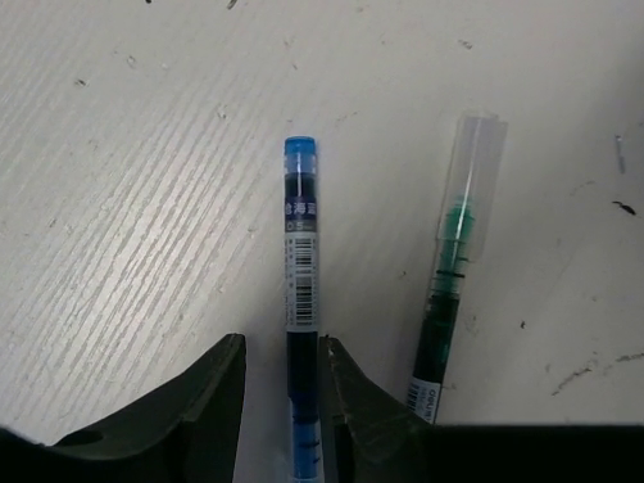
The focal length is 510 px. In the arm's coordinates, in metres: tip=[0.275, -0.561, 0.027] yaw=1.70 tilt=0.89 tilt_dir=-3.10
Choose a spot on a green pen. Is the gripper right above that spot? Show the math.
Green pen: at (449, 285)
Going straight down, the gripper lands at: (278, 343)
Error right in the image ~ 0.052 m
Error up in the image ~ 0.018 m
Image right, in the arm's axes = (cos(yaw), sin(yaw)) = (cos(1.70), sin(1.70)) = (-0.129, 0.992)
Image up, in the arm's axes = (-sin(yaw), cos(yaw)) = (-0.992, -0.129)
Move = error right * image right + error up * image up = 0.052 * (-0.129, 0.992) + 0.018 * (-0.992, -0.129) = (-0.025, 0.049) m
Goal = tip + move = (0.275, -0.561) + (-0.025, 0.049) = (0.250, -0.512) m
Distance to move = sqrt((-0.025)**2 + 0.049**2) = 0.055 m
Lined up (within 0.02 m)? 0.055 >= 0.02, so no
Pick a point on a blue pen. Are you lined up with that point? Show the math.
Blue pen: at (302, 272)
Going straight down, the gripper lands at: (278, 343)
Error right in the image ~ 0.007 m
Error up in the image ~ 0.022 m
Image right, in the arm's axes = (cos(yaw), sin(yaw)) = (cos(1.70), sin(1.70)) = (-0.129, 0.992)
Image up, in the arm's axes = (-sin(yaw), cos(yaw)) = (-0.992, -0.129)
Move = error right * image right + error up * image up = 0.007 * (-0.129, 0.992) + 0.022 * (-0.992, -0.129) = (-0.023, 0.004) m
Goal = tip + move = (0.275, -0.561) + (-0.023, 0.004) = (0.252, -0.557) m
Distance to move = sqrt((-0.023)**2 + 0.004**2) = 0.023 m
Lined up (within 0.02 m)? 0.023 >= 0.02, so no
